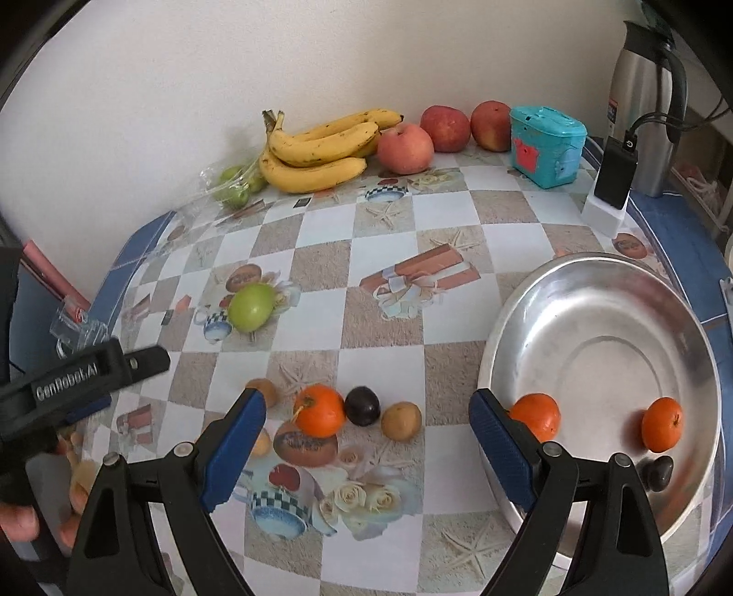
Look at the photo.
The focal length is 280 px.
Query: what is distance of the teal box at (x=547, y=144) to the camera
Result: approx. 0.212 m
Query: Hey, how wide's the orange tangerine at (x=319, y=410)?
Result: approx. 0.033 m
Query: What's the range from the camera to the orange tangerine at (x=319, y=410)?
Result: approx. 0.169 m
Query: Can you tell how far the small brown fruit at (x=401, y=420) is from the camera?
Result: approx. 0.161 m
